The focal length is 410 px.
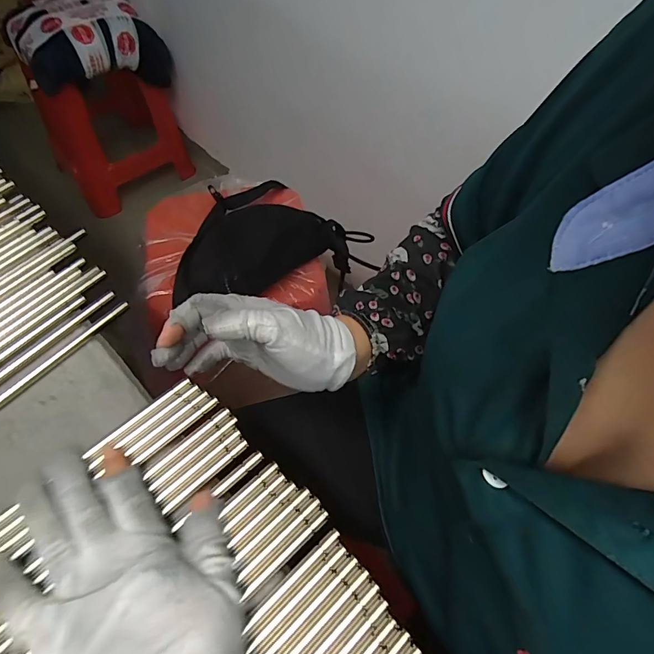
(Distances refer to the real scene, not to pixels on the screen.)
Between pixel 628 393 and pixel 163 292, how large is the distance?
592 millimetres

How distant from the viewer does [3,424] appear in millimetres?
254

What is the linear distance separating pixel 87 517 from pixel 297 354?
15.1 centimetres

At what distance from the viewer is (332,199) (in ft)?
3.035

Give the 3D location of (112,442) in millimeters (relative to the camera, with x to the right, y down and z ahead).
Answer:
(-139, 74, 252)

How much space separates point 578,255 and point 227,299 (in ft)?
0.675

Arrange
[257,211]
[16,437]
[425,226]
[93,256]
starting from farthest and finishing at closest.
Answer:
[93,256] → [257,211] → [425,226] → [16,437]

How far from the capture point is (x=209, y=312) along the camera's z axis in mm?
284

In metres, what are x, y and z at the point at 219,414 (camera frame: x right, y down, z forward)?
(-0.073, 0.057, 0.268)

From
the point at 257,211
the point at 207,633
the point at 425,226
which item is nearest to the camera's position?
the point at 207,633

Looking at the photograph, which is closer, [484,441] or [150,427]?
[484,441]

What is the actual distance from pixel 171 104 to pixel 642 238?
1.382m

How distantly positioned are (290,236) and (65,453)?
485mm

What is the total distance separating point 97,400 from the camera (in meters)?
0.270

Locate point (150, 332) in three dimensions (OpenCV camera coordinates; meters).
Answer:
(-0.319, 0.010, 0.706)

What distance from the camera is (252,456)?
257mm

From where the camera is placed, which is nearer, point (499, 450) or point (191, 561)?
point (499, 450)

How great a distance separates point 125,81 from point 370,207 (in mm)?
760

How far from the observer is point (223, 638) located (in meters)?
0.184

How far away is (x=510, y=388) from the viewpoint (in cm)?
18.4

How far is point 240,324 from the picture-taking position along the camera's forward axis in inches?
10.13

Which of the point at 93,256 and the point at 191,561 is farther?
the point at 93,256

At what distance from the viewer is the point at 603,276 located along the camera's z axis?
158 mm
